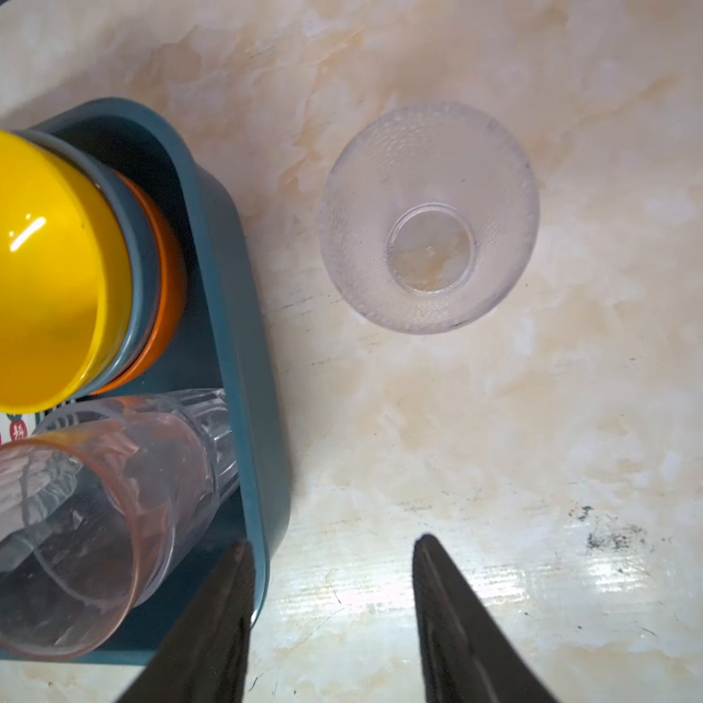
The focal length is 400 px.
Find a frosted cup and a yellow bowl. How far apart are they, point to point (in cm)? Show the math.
Frosted cup: at (150, 487), depth ≈ 14.6 cm
Yellow bowl: at (9, 272), depth ≈ 20.2 cm
Offset across the image ≈ 12.8 cm
Depth offset = 20.2 - 14.6 = 5.6 cm
Distance = √(offset across the image² + depth offset²) = √(12.8² + 5.6²) = 14.0 cm
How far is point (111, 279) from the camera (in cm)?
15.7
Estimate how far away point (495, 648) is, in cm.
6.2
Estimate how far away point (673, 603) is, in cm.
18.6
